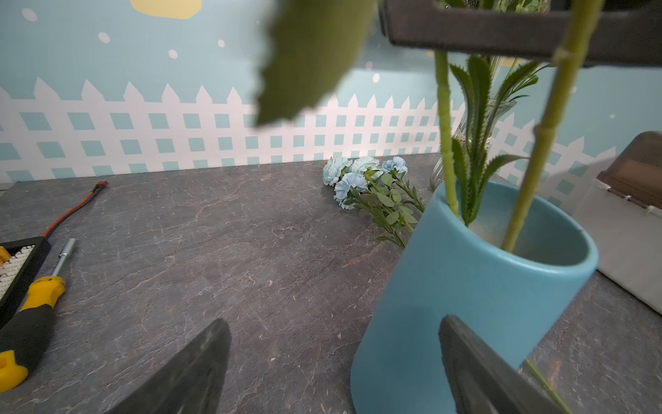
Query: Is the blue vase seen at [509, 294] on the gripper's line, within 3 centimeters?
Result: no
